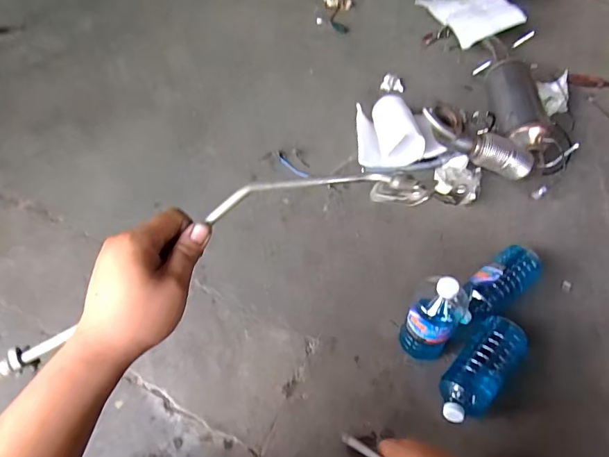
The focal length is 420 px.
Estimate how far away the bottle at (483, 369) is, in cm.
84.5
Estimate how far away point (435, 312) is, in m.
0.808
